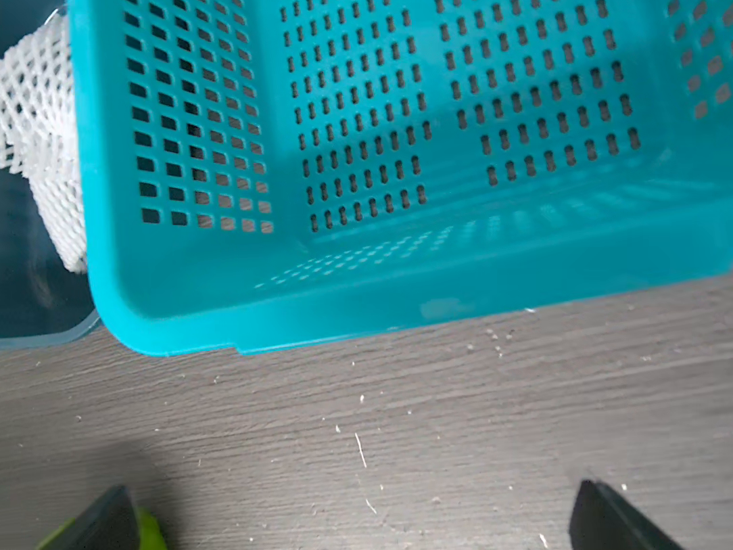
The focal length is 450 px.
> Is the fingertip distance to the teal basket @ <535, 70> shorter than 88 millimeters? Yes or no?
No
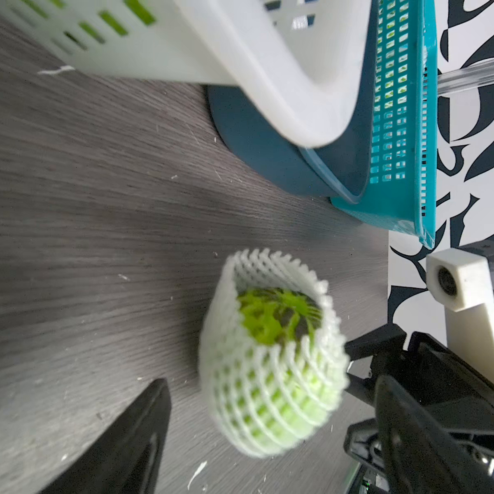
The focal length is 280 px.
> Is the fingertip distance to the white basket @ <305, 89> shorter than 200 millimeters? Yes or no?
Yes
